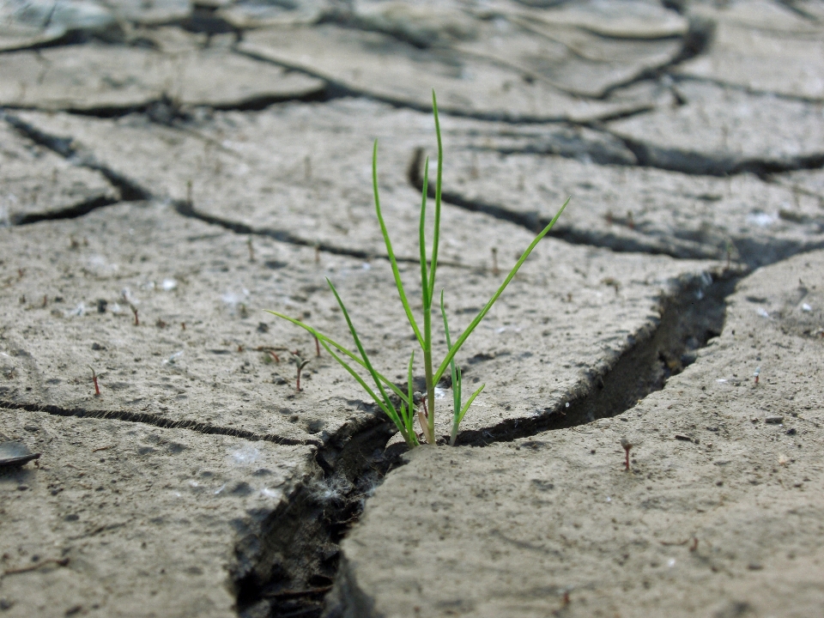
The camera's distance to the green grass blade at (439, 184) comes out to 31.8 cm.
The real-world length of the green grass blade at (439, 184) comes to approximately 8.6 cm.
